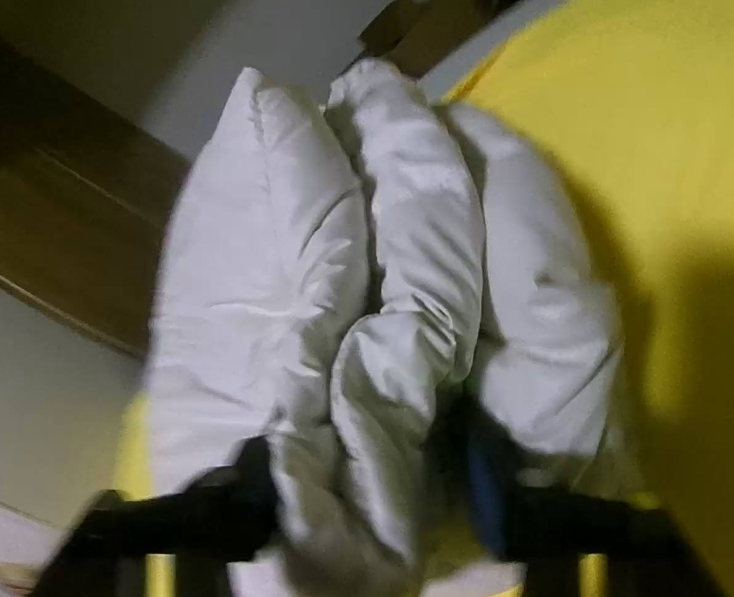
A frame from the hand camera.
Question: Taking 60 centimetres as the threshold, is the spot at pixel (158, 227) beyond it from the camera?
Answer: Yes

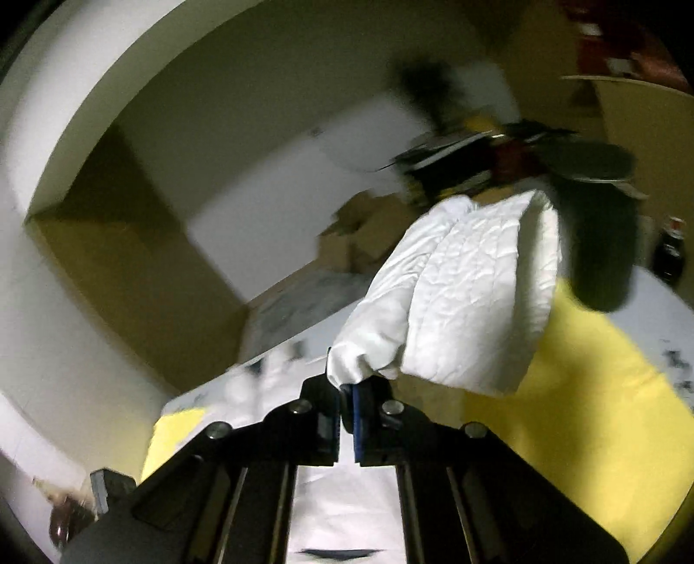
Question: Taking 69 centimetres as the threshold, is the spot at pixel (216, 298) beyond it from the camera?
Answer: Yes

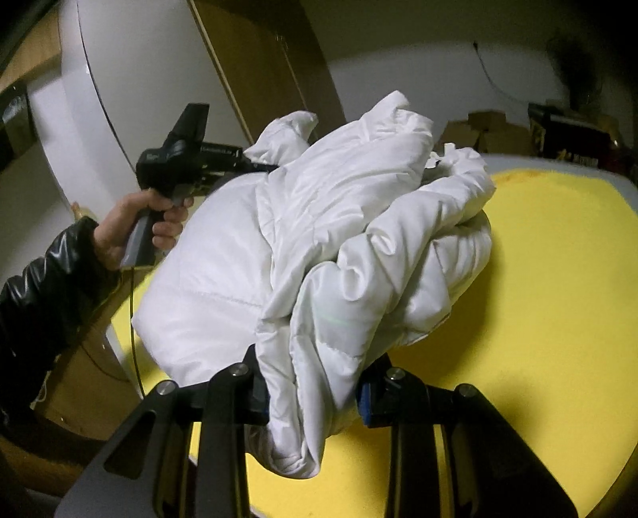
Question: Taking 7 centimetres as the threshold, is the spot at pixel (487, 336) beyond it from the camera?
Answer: Yes

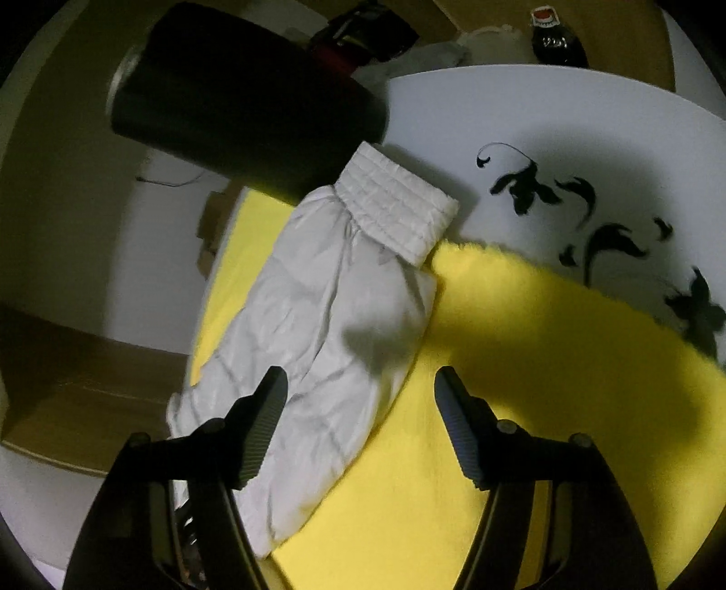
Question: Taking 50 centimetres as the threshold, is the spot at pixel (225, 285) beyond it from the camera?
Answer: No

